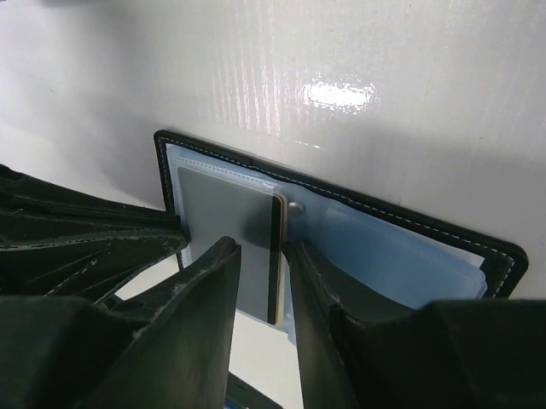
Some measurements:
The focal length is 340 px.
**Question:** What's the straight-line gap from fingertip to the card holder at (408,255)? Round it.
**Answer:** 6 centimeters

